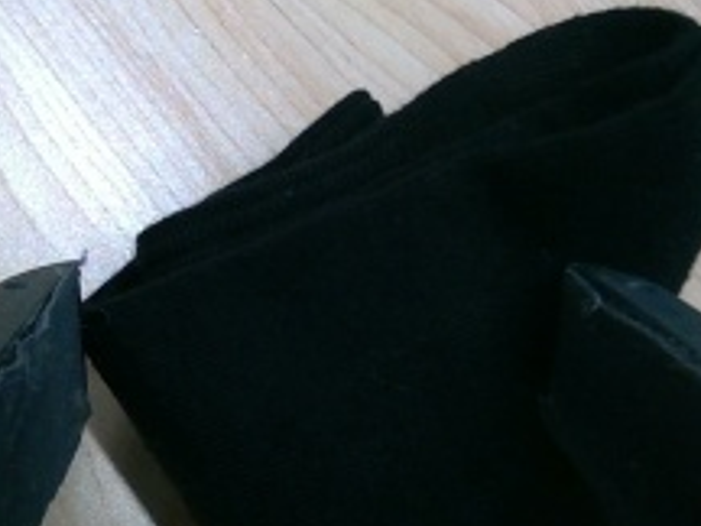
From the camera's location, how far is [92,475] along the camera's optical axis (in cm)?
10.8

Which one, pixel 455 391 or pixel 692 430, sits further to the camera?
pixel 455 391

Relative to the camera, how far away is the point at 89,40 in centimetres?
13.6

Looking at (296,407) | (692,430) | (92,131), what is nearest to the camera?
(692,430)

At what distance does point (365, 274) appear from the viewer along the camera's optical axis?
0.095 meters

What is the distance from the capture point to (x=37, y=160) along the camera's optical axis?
0.407 feet

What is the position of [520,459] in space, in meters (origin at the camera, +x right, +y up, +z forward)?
(0.022, -0.026, 0.097)

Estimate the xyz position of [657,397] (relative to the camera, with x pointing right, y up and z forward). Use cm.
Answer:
(3.1, -1.4, 7.6)

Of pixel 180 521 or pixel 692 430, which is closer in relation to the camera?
pixel 692 430

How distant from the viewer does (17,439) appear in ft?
0.212

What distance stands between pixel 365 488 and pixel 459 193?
0.135 ft

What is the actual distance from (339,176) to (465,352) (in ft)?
0.099

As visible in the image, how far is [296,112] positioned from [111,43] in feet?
0.131

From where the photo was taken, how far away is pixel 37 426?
7.0 centimetres

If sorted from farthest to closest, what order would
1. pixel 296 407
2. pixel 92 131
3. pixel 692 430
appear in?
pixel 92 131 > pixel 296 407 > pixel 692 430

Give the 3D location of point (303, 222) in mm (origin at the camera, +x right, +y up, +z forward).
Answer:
(-7, 6, 96)

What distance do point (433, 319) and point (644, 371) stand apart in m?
0.027

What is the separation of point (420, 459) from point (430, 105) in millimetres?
53

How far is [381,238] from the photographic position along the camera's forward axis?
9.6 centimetres

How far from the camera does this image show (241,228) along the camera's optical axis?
97 mm

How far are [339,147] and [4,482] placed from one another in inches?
2.82

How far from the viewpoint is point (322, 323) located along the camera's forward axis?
94mm
